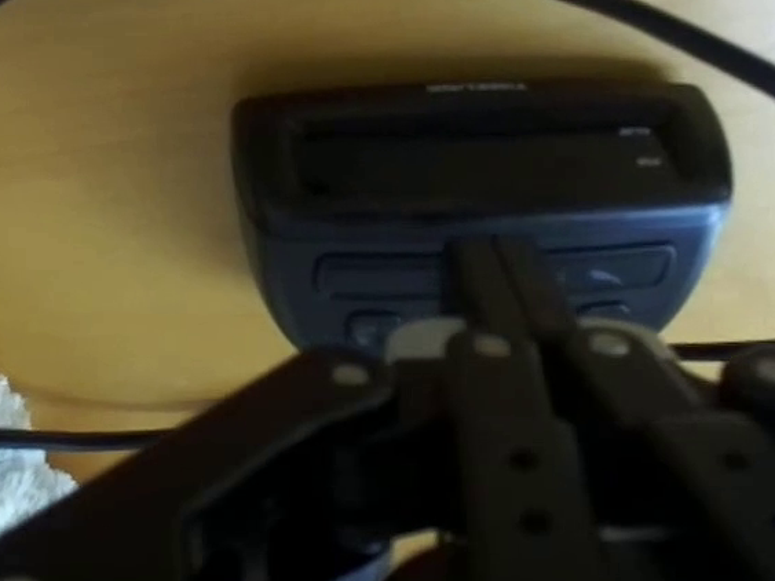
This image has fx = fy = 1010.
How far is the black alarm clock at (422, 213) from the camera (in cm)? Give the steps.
Real span ≈ 9.5 cm
Endpoints: (244, 226), (733, 191)
Apparent span = sqrt((733 - 244)^2 + (226 - 191)^2) = 490 px
Depth = focal length * real span / apparent span = 1010 * 9.5 / 490 = 19.6 cm
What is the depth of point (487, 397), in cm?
11.2
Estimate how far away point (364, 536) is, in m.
0.123
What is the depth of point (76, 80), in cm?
21.4
